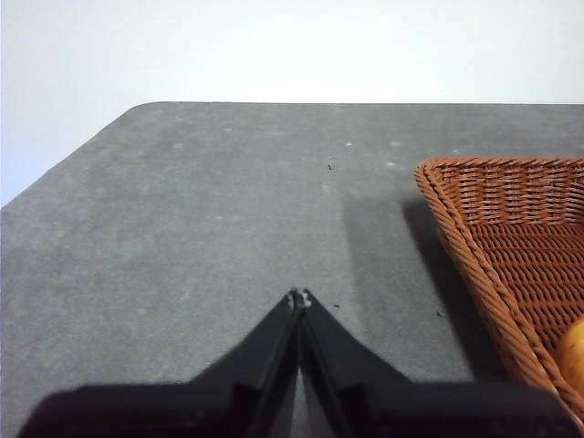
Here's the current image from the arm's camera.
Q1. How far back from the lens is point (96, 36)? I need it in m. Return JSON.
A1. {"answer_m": 0.671}

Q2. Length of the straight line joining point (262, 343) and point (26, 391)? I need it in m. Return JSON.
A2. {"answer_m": 0.220}

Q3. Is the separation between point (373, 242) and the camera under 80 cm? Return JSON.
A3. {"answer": true}

